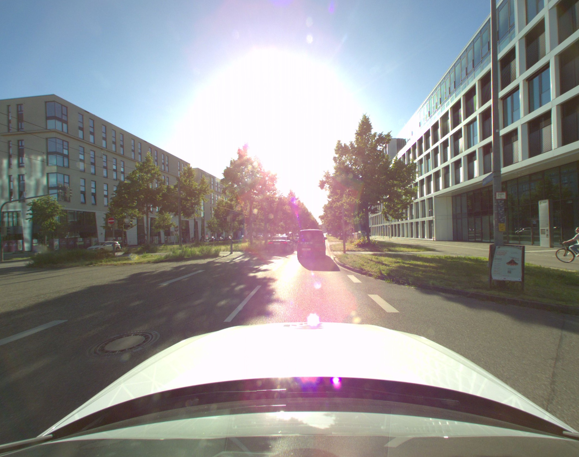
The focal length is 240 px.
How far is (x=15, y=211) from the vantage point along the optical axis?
41983 mm

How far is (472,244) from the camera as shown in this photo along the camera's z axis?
2350 centimetres

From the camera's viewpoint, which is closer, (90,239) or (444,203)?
(444,203)

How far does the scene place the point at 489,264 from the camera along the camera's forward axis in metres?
5.85

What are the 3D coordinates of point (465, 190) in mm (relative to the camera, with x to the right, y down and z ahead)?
(22083, -4715, 29204)

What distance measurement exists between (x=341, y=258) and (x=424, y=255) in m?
5.52

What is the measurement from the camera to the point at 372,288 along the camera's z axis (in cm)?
664

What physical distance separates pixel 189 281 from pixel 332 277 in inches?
189

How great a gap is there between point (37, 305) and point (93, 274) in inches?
188

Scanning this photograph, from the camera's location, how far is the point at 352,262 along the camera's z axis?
37.4 ft

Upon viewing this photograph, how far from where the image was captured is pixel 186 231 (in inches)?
3021

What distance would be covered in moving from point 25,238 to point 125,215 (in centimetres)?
2047

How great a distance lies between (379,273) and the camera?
8.46 metres

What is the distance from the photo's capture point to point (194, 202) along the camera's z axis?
35561 millimetres

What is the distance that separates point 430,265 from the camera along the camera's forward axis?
32.0ft

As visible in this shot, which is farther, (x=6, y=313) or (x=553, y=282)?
(x=553, y=282)

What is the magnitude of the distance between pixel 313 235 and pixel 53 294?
10566 mm

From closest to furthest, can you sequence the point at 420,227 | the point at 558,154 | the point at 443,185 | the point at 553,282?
the point at 553,282 < the point at 558,154 < the point at 443,185 < the point at 420,227

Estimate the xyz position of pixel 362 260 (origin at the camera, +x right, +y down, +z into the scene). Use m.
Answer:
(3.80, 1.62, 12.19)

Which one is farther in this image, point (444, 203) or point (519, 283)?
point (444, 203)

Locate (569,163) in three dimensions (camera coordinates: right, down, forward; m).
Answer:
(21.42, -4.90, 17.42)

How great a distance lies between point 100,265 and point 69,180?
137 feet

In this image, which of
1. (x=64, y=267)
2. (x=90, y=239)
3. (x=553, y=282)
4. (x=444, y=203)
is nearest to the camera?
(x=553, y=282)
